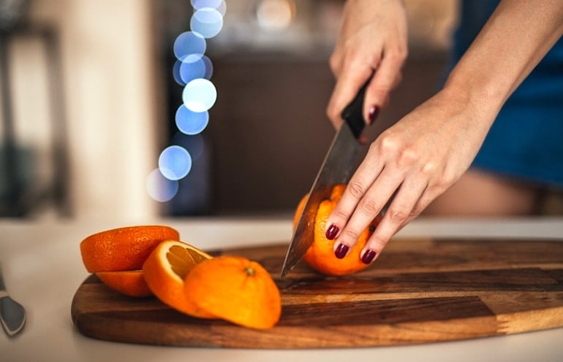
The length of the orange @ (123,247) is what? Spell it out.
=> eight centimetres
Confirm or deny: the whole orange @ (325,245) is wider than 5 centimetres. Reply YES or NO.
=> YES
